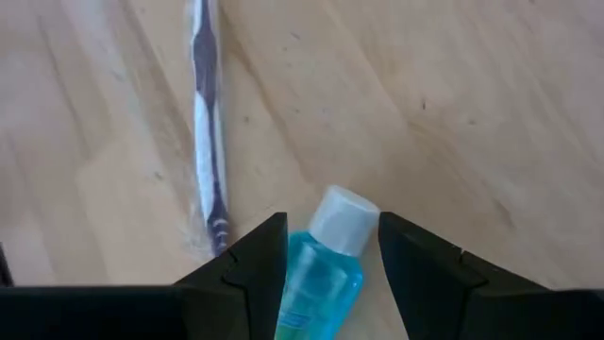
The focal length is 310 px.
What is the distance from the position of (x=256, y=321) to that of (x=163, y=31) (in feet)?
0.519

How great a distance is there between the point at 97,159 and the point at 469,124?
19.8cm

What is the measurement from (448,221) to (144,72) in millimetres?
169

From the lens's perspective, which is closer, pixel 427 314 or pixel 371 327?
pixel 427 314

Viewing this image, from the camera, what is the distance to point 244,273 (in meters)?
0.063

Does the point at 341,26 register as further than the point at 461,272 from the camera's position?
Yes

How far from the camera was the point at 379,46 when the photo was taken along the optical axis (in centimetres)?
12.4

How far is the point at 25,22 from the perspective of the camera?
20.2 centimetres

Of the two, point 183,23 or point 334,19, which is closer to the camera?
point 334,19

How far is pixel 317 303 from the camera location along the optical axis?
0.120m

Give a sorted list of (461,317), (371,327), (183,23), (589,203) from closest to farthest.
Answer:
(461,317), (589,203), (371,327), (183,23)

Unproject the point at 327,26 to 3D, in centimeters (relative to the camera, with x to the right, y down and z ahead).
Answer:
(1.0, -6.3, 13.1)

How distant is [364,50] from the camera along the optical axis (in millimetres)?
126

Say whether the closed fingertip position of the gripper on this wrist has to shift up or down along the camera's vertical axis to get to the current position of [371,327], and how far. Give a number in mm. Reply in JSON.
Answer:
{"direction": "down", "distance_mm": 47}

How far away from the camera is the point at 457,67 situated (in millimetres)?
114

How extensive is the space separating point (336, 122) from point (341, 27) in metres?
0.040

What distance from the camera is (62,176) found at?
0.192 meters

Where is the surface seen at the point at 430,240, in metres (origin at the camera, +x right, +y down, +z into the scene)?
(0.034, 0.018, 0.080)

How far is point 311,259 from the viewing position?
4.72 inches

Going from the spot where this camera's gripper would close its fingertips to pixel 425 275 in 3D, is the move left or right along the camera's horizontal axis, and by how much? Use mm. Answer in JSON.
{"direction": "right", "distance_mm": 19}

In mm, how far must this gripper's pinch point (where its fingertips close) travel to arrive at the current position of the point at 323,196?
23

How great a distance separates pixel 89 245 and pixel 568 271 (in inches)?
9.33

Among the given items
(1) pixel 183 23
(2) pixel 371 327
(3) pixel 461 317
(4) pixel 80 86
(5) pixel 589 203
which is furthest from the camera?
(4) pixel 80 86

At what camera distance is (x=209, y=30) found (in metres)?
0.143

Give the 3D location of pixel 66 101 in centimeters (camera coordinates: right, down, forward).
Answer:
(-14.9, -4.4, 19.0)

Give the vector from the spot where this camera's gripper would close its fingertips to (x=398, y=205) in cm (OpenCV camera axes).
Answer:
(2.8, -0.5, 1.3)

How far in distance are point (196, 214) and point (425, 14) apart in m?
0.137
